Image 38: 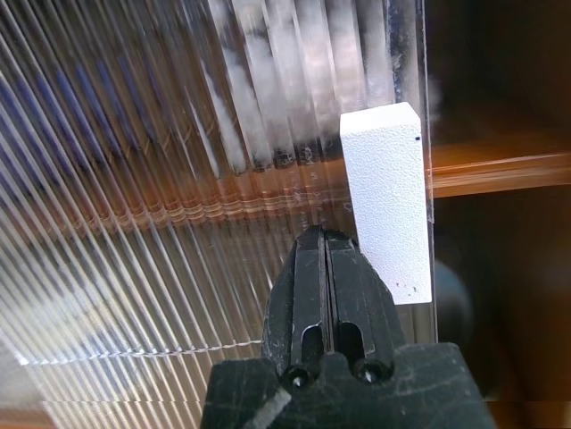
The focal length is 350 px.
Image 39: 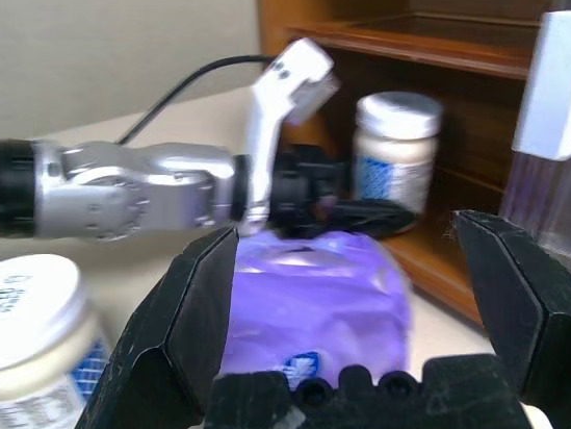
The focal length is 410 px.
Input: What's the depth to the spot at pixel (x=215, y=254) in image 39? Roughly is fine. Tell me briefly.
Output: 96 millimetres, roughly.
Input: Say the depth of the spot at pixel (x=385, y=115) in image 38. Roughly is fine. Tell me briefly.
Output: Its depth is about 95 millimetres.
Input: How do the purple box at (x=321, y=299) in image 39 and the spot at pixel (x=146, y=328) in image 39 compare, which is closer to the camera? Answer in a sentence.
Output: The nearer one is the spot at pixel (x=146, y=328) in image 39.
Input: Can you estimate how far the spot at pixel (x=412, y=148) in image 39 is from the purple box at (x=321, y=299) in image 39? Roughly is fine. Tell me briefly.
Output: My estimate is 113 millimetres.
